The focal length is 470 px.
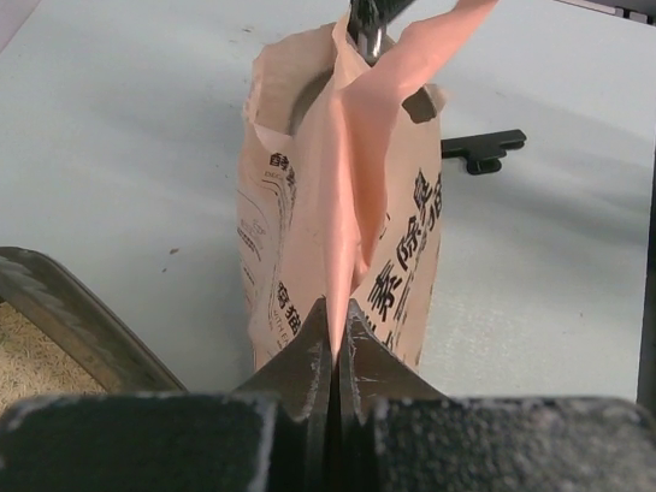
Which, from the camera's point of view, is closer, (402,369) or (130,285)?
(402,369)

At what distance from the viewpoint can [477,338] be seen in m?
0.407

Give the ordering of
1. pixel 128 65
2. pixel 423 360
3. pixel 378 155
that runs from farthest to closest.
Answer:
pixel 128 65
pixel 423 360
pixel 378 155

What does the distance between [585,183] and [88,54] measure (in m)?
0.549

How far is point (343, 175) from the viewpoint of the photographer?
0.131 m

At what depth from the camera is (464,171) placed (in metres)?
0.475

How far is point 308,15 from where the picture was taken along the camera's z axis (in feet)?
1.827

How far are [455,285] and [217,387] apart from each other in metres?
0.227

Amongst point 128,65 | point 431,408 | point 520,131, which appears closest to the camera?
point 431,408

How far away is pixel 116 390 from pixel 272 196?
0.171 metres

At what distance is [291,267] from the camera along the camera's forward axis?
0.176 metres

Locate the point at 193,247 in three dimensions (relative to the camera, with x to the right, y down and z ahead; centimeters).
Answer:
(-12.4, 0.1, 43.8)

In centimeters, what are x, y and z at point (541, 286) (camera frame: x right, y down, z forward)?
(19.8, 3.8, 42.7)

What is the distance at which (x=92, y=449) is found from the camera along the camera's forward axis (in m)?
0.033

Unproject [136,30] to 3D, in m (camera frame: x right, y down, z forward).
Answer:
(-0.216, -0.244, 0.543)

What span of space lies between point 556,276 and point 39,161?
51.4 cm

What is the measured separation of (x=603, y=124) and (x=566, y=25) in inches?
5.69

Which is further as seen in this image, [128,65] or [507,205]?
[128,65]

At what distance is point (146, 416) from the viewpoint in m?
0.035

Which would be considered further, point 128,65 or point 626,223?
point 128,65

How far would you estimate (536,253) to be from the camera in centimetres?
44.0

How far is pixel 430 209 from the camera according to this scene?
205 mm

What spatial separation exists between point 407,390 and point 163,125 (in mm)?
470
